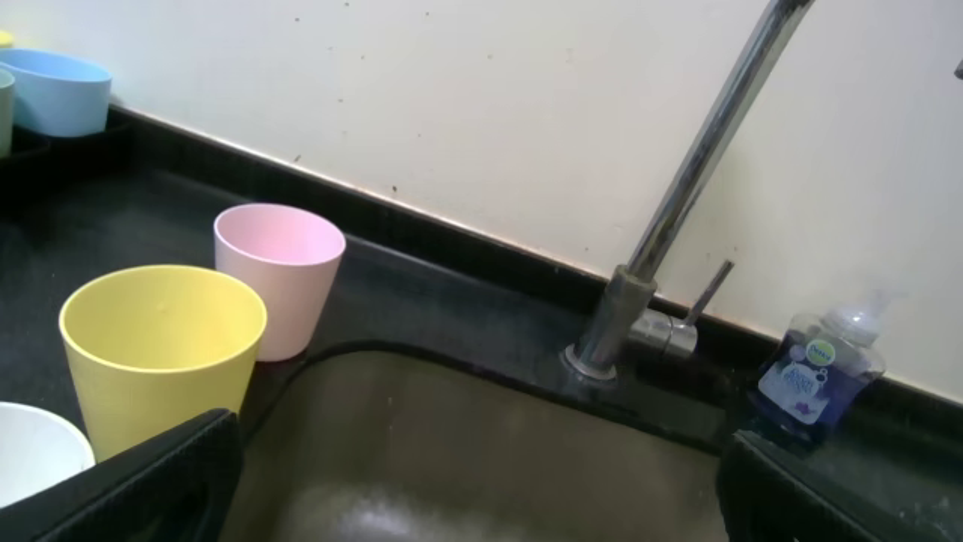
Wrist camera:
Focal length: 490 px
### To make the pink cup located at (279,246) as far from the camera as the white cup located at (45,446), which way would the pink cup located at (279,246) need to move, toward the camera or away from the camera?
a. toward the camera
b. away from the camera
a

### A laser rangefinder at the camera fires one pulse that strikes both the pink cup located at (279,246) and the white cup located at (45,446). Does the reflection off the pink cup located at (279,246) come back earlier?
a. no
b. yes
a

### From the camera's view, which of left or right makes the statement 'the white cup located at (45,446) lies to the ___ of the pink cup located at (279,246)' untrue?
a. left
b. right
b

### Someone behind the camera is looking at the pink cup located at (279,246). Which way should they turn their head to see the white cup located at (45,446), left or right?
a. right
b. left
b

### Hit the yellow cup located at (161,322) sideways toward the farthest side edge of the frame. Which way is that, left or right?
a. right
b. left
a

